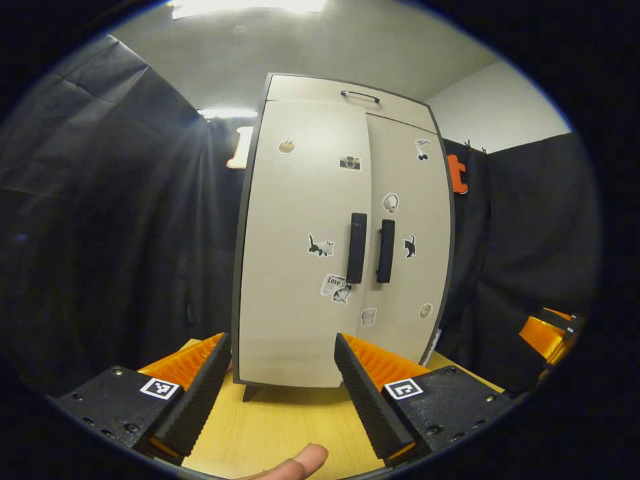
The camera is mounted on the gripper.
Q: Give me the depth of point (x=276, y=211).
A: 272 millimeters
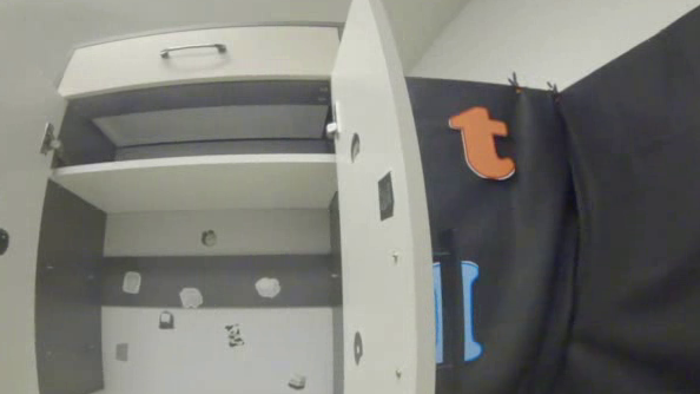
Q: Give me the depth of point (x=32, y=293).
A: 395 millimeters
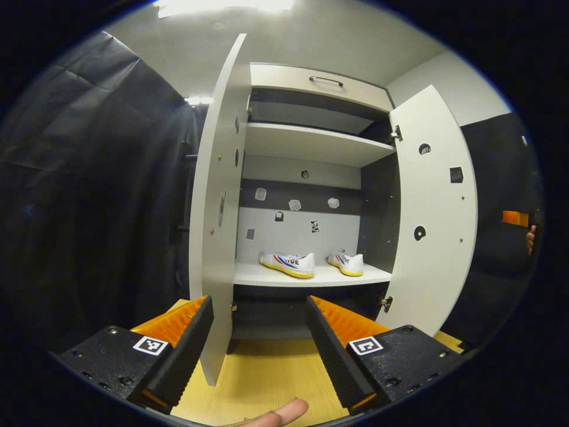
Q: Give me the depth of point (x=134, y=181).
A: 636 millimeters
